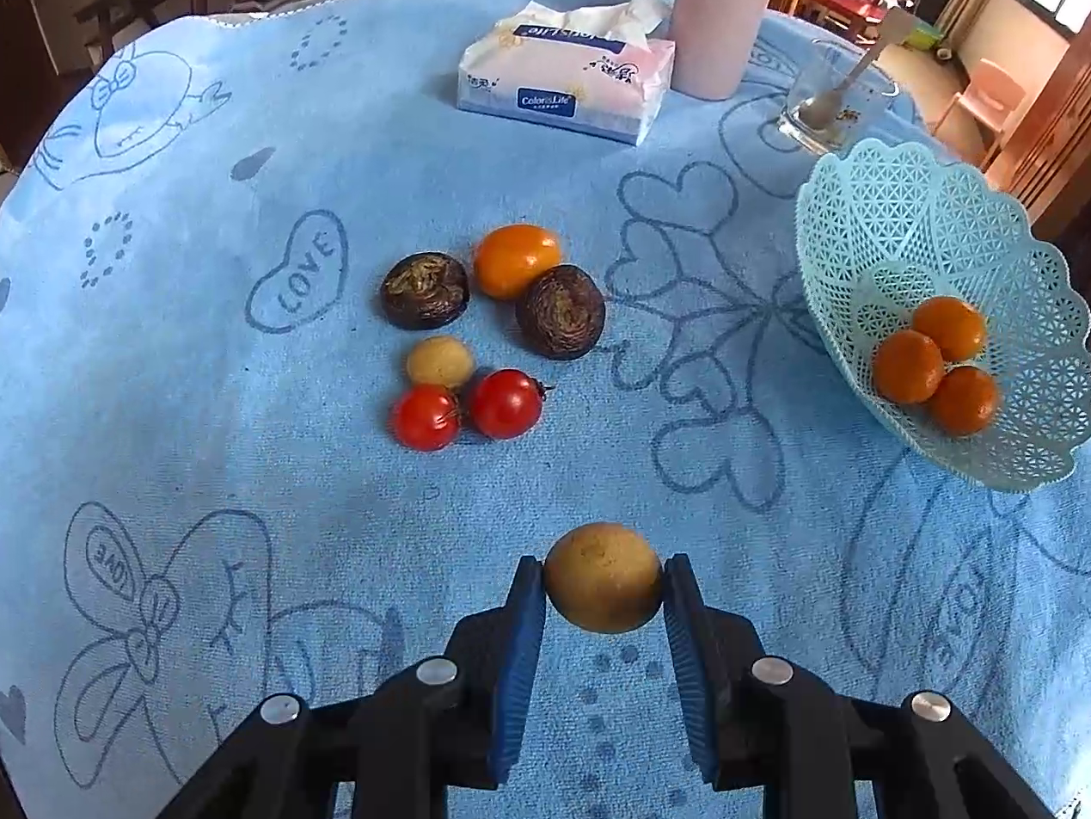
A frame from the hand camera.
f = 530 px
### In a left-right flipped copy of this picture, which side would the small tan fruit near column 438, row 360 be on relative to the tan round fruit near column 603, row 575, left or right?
right

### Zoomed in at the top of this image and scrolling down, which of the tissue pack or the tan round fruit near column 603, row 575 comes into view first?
the tissue pack

